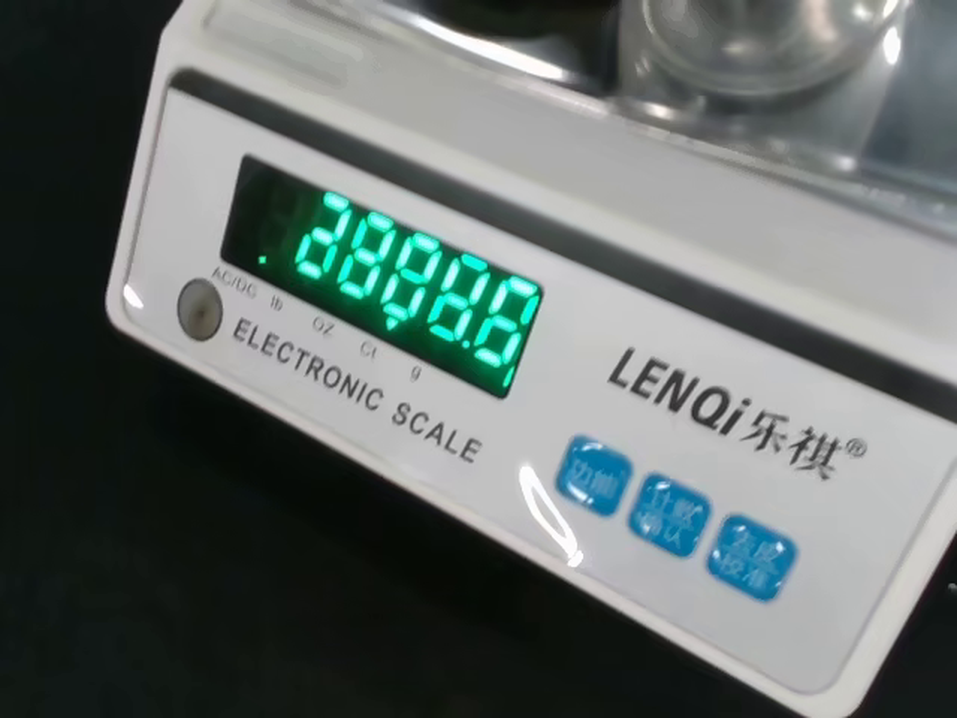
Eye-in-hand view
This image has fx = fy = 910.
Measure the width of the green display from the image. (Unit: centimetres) 2.4
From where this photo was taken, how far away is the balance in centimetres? 17.3
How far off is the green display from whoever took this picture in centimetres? 19.0
